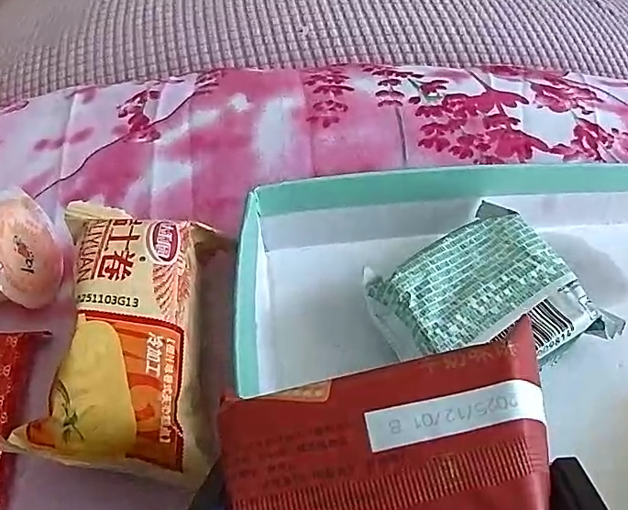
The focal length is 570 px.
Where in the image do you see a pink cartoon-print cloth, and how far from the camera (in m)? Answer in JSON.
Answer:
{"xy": [175, 135], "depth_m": 0.262}

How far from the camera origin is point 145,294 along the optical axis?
0.518 ft

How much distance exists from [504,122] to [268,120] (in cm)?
11.4

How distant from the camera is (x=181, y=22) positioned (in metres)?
0.35

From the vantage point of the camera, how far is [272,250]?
0.693 feet

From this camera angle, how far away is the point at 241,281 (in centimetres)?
17.2

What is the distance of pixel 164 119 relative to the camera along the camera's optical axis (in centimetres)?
27.1

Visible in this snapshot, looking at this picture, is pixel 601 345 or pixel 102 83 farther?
pixel 102 83

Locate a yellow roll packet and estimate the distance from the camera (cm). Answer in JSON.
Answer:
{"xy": [131, 355], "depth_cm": 14.7}

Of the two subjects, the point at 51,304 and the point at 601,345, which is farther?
the point at 51,304

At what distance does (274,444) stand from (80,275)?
3.61 inches

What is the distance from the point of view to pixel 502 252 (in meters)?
0.17

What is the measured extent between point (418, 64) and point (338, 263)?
6.64 inches

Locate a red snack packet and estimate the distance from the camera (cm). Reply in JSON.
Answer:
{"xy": [382, 473], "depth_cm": 9.5}

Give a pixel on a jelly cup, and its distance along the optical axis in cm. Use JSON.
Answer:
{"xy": [16, 260], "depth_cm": 19.6}

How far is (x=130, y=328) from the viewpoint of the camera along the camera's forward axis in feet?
0.50

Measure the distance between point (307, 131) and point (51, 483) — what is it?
182 mm

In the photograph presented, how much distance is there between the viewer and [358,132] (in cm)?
25.5

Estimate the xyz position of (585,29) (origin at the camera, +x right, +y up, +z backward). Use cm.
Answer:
(18.0, 16.2, -33.5)

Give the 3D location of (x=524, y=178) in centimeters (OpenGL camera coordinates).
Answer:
(7.9, 3.1, -20.4)

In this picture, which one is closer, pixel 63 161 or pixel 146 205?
pixel 146 205

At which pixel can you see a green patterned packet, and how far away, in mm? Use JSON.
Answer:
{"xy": [470, 280], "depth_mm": 167}
